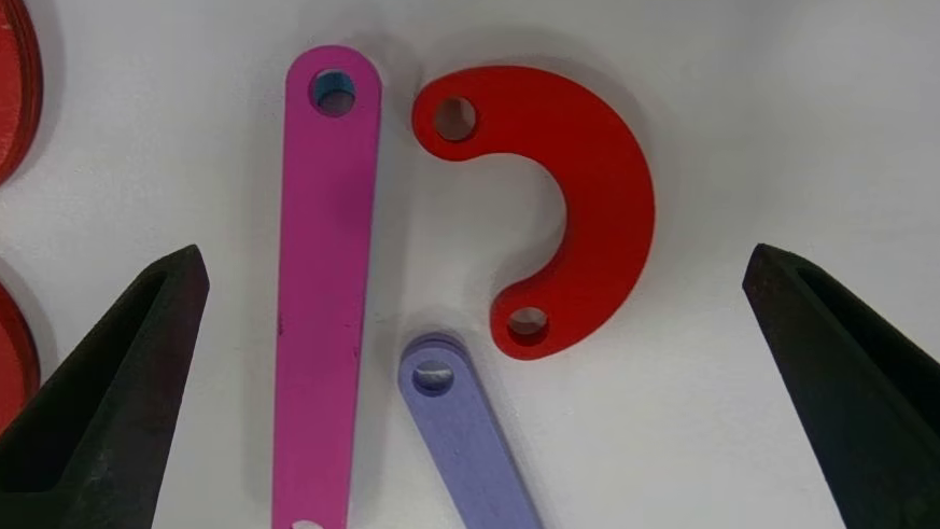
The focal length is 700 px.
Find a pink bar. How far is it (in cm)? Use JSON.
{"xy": [328, 142], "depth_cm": 14.6}
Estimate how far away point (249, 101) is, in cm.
15.5
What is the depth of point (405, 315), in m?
0.17
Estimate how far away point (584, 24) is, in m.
0.15
